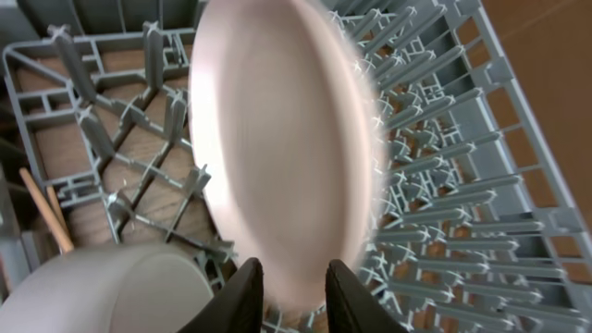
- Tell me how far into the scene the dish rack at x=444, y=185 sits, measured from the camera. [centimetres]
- It's about 37.6 cm away.
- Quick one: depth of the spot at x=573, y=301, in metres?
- I'd estimate 0.323 m.
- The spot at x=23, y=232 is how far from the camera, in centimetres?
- That's 17.6 cm.
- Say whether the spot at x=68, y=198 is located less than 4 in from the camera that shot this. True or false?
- false
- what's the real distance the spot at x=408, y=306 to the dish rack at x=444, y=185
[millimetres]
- approx 156 mm
